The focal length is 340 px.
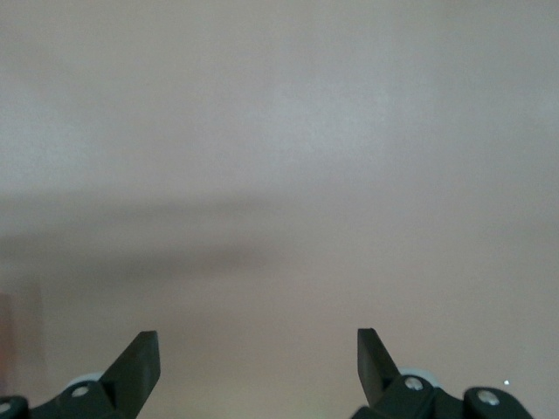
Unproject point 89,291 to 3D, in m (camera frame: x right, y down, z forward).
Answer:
(-0.362, 0.151, 0.632)

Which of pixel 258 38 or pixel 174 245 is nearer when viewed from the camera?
pixel 258 38

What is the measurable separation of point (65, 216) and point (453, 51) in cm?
74.3

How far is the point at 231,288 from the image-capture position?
2.090 ft

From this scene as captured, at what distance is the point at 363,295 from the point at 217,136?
0.400 m

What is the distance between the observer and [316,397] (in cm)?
67.9

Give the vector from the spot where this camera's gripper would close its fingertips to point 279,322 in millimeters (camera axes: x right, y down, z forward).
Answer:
(7, 156, 487)

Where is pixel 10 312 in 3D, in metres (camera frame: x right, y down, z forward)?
(-0.513, 0.192, 0.635)

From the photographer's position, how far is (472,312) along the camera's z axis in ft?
2.143

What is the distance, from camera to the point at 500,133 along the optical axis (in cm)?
59.8

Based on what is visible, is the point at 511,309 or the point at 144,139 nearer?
the point at 144,139

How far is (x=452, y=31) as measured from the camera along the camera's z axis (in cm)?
56.8

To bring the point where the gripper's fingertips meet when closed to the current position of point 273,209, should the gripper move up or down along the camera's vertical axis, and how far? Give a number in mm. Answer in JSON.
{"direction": "up", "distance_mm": 61}

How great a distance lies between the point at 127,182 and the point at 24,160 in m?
0.184

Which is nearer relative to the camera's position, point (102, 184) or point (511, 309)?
point (102, 184)

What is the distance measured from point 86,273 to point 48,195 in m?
0.156

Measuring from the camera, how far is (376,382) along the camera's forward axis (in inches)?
4.84

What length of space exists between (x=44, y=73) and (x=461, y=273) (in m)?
0.828

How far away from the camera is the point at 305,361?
0.665 metres

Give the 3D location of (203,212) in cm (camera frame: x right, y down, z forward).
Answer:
(-14.2, 0.3, 61.2)

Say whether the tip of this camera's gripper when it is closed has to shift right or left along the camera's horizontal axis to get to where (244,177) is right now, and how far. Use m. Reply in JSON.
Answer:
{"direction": "left", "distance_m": 0.055}

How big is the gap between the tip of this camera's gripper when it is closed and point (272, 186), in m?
0.454

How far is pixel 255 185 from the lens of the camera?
0.606 meters

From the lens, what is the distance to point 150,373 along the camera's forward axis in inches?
5.61

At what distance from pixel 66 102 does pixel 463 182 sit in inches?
28.08
